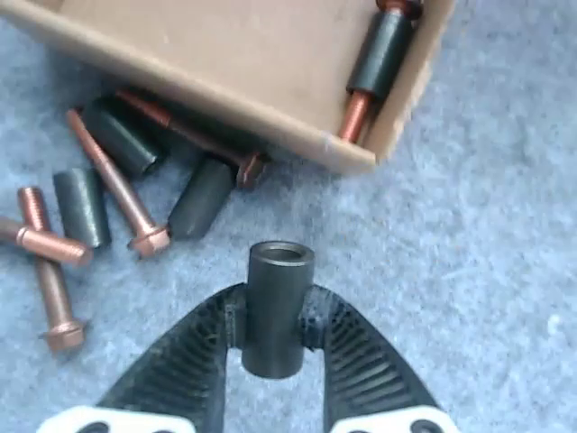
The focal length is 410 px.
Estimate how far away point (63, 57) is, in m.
0.187
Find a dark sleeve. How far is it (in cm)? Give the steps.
Location: (280, 267)
Edge pixels: (247, 307), (301, 311)
Apparent span = sqrt((301 - 247)**2 + (311 - 307)**2) = 54 px
Physical span ~ 1.4 cm
Depth = focal length * physical span / apparent span = 410 * 1.4 / 54 = 10.6 cm
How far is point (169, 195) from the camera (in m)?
0.190
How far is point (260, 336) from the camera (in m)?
0.106
